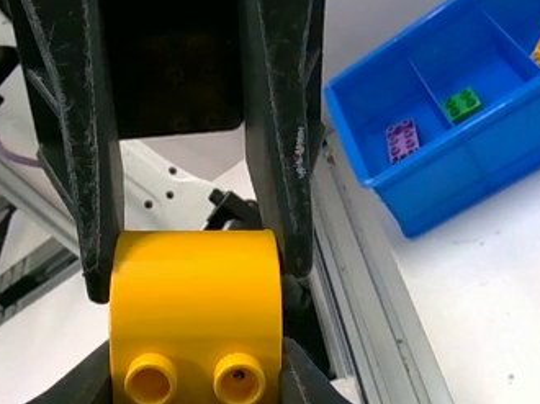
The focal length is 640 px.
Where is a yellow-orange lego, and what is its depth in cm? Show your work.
Location: (195, 296)
Edge pixels: (112, 374), (279, 374)
Span in pixels = 279 - 112 = 167 px
True span ≈ 3.1 cm
Distance from the camera = focal length * true span / span in pixels = 640 * 3.1 / 167 = 11.9 cm
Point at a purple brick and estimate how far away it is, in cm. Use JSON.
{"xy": [401, 134], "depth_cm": 65.8}
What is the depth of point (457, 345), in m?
0.502
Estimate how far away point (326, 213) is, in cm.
70.8
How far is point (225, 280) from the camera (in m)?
0.122
